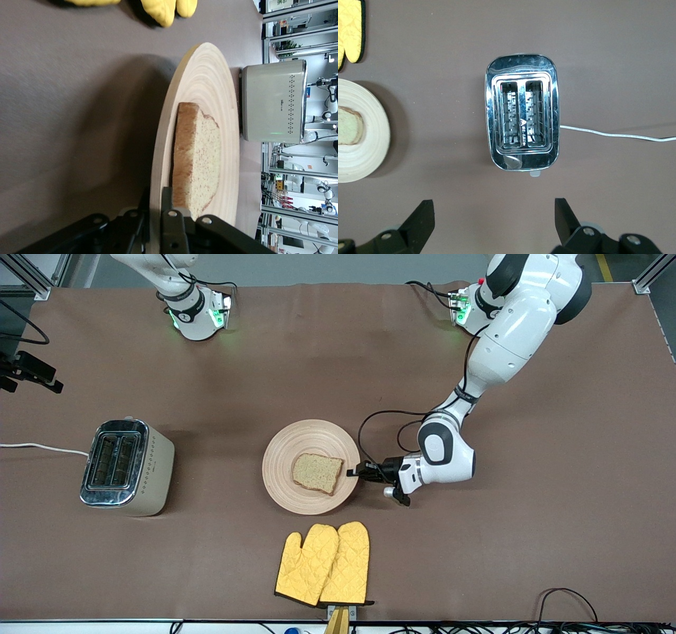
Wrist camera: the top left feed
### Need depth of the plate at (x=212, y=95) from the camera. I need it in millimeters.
267 millimeters

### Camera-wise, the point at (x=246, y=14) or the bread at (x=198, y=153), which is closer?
the bread at (x=198, y=153)

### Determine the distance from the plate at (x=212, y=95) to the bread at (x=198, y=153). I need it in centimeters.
11.1 centimeters

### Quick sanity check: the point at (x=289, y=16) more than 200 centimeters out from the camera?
no

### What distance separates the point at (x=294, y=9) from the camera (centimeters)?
103.2 centimeters

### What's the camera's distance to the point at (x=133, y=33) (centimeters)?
19.4 centimeters

